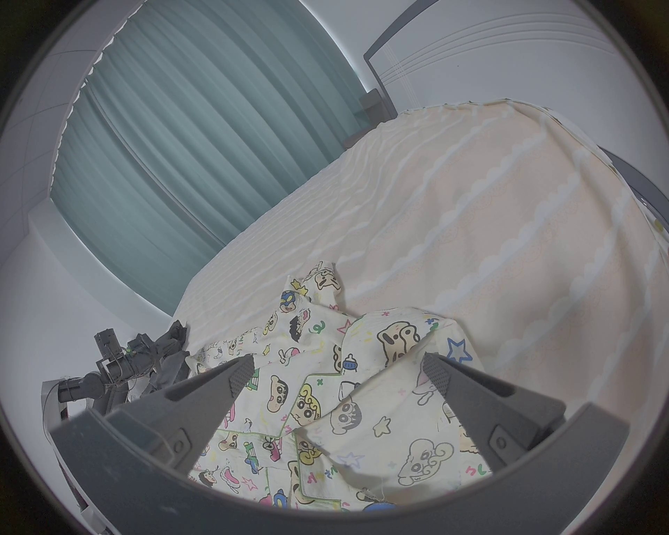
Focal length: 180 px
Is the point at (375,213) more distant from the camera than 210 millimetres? yes
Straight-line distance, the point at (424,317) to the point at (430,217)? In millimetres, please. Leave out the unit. 136
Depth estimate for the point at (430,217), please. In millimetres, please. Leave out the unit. 218
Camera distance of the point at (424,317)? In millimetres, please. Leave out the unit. 154
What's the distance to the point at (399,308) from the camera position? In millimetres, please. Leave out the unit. 198
